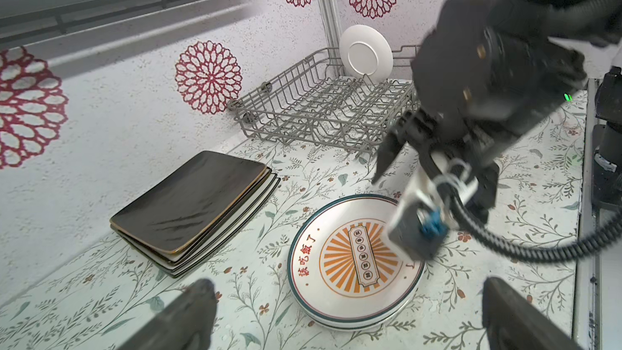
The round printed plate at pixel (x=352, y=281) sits 28.1 cm from the gripper's fingertips.
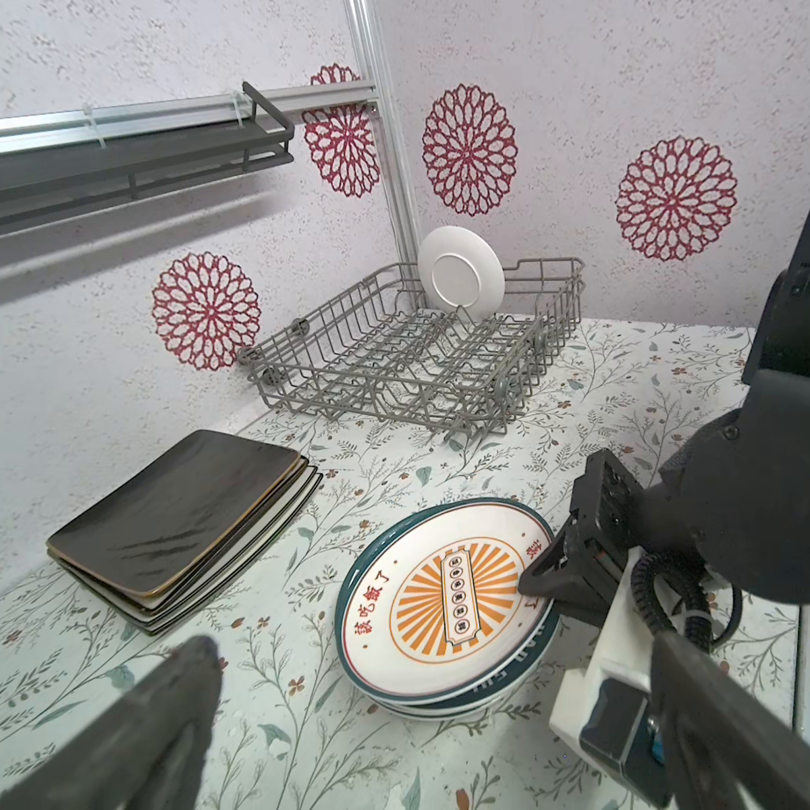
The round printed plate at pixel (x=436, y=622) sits 29.0 cm from the gripper's fingertips.
